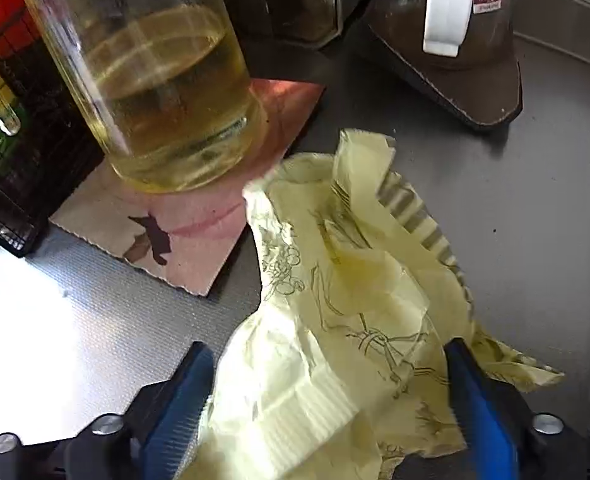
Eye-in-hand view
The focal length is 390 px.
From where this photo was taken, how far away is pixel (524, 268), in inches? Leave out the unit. 6
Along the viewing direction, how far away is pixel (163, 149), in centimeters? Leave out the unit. 15
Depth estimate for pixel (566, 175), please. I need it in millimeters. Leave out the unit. 160
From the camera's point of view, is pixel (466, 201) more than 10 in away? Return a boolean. False
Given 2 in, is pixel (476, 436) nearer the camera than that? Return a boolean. False
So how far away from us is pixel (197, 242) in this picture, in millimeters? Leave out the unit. 159
